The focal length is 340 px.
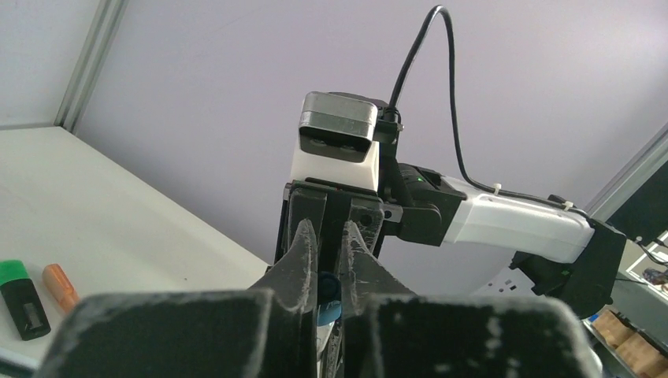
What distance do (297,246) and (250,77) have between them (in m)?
0.649

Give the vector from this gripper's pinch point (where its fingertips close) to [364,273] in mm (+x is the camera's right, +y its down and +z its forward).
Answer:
(9, 4, -60)

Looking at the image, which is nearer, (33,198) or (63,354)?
(63,354)

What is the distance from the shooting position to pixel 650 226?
0.717 meters

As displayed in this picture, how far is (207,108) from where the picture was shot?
71.1 centimetres

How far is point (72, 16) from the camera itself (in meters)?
0.623

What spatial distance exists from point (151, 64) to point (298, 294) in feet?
2.569

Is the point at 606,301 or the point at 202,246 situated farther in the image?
the point at 202,246

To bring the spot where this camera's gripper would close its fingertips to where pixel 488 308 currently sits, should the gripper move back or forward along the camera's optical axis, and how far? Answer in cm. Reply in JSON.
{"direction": "back", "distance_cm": 11.7}

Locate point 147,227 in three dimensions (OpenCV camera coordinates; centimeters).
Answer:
(-33.7, 6.8, 60.3)

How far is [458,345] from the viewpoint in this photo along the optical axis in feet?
0.101

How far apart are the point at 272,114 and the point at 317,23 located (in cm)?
19.9

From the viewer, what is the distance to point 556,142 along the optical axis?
2.161 ft

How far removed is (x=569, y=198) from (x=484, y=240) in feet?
1.528

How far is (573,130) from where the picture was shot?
2.132 ft

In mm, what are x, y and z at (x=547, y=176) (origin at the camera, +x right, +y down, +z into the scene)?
(427, -27, 677)

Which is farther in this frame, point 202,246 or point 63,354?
point 202,246

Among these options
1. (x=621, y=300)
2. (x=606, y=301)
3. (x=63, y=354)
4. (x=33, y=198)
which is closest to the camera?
(x=63, y=354)

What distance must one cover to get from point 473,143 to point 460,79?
0.128 m

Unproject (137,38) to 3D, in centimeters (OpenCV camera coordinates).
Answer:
(-40.8, -31.1, 69.0)

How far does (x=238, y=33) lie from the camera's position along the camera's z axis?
67.0cm

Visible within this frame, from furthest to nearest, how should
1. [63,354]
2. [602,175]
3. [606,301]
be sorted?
[602,175], [606,301], [63,354]

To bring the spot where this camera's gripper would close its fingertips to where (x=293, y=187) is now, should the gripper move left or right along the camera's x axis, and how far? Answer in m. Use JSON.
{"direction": "left", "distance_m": 0.025}

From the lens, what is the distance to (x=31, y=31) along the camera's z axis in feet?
1.875

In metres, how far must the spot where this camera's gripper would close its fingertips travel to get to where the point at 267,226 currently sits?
0.635

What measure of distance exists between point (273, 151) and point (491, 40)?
47.5 centimetres

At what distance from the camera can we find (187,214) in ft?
2.318
